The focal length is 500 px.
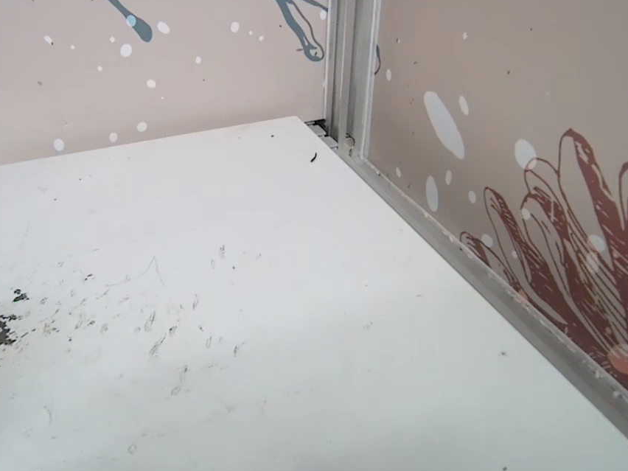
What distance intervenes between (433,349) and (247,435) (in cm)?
11.1

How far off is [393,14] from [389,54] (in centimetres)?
3.4

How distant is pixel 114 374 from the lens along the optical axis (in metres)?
0.252

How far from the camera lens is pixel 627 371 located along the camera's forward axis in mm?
317

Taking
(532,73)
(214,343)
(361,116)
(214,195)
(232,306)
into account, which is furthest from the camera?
(361,116)

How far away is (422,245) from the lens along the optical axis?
0.354 metres

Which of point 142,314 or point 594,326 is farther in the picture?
point 594,326

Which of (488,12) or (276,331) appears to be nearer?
(276,331)

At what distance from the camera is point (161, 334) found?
10.85 inches

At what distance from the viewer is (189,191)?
400 millimetres

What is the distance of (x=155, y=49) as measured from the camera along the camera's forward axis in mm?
452

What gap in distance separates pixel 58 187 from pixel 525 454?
0.370m

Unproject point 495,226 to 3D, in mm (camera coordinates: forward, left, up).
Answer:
(390, -135, 7)

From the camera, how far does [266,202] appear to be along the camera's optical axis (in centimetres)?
39.1

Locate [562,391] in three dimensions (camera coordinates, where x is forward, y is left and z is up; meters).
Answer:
(0.262, -0.123, -0.073)

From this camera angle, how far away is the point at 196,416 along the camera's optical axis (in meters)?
0.236

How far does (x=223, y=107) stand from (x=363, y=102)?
14.4 centimetres

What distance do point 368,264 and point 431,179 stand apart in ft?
0.490

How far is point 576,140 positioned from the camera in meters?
0.309

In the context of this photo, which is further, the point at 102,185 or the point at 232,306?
the point at 102,185

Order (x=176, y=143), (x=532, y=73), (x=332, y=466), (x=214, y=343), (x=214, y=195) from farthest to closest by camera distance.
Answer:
(x=176, y=143) > (x=214, y=195) > (x=532, y=73) > (x=214, y=343) > (x=332, y=466)

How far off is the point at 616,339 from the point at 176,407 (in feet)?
0.858

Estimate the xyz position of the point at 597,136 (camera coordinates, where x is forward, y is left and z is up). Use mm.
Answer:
(296, -159, 53)
